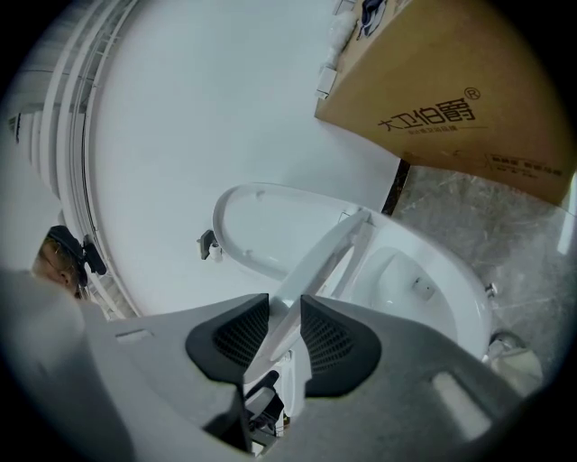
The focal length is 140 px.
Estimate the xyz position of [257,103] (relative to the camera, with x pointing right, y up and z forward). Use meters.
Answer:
(-0.141, 0.602, 0.506)

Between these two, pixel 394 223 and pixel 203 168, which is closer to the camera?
pixel 394 223

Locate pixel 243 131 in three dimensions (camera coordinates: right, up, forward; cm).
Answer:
(-20.8, 47.5, 56.1)

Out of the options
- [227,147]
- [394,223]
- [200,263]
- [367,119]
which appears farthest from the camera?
[200,263]

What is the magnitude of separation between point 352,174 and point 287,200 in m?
0.434

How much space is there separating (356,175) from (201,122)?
2.824 feet

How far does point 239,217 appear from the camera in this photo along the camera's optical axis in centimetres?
53.7

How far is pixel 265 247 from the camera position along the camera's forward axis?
1.849ft

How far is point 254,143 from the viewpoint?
1.932 feet

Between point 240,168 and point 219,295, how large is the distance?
977 millimetres

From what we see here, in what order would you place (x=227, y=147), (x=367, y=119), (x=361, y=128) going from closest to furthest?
(x=367, y=119), (x=361, y=128), (x=227, y=147)

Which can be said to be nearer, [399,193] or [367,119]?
[367,119]

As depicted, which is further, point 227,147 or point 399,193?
point 399,193

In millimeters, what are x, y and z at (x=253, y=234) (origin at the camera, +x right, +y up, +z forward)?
(-136, -18, 552)

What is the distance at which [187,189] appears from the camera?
0.655 metres

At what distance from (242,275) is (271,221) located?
579mm

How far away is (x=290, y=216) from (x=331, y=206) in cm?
15.2

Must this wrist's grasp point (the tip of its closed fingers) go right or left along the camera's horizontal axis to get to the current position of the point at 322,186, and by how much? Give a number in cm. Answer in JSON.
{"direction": "right", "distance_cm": 19.2}

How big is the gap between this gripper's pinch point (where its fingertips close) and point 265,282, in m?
0.910

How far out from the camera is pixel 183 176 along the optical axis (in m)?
0.625

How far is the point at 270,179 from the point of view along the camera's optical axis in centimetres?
66.2

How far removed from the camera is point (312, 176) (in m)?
0.663

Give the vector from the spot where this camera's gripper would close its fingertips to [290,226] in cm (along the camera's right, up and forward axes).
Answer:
(2.1, 6.4, 41.6)

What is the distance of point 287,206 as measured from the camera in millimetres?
495

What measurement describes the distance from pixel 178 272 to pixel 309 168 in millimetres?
1207

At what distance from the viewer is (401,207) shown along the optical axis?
26.98 inches

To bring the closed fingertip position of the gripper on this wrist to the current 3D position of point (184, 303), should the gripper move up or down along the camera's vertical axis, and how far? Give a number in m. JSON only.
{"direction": "down", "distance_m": 0.672}
